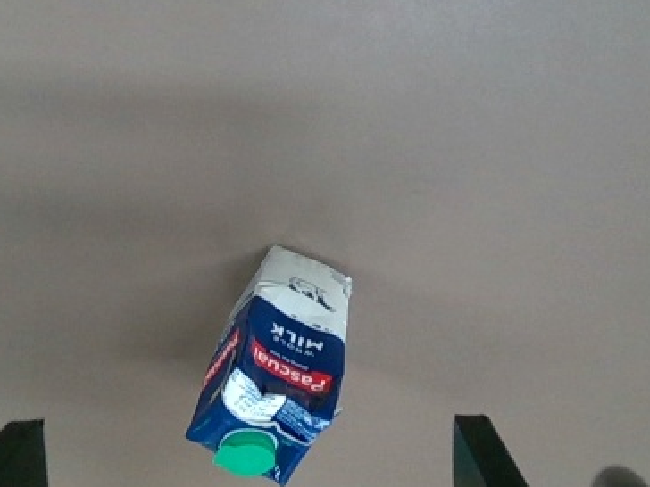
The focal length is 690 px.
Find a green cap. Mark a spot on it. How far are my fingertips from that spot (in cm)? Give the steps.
Where the fingertips would meet: at (249, 429), depth ≈ 16.4 cm
Green cap: at (245, 452), depth ≈ 38.9 cm
Ahead = object depth − fingertip depth = 38.9 − 16.4 = 22.5 cm
Right of the fingertips ≈ -1.7 cm
Down from the fingertips ≈ 9.6 cm
Total distance = √(ahead² + right² + down²) = √(22.5² + (-1.7)² + 9.6²) = 24.5 cm
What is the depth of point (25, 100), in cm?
55.7
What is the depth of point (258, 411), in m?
0.382
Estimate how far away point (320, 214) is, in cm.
56.9
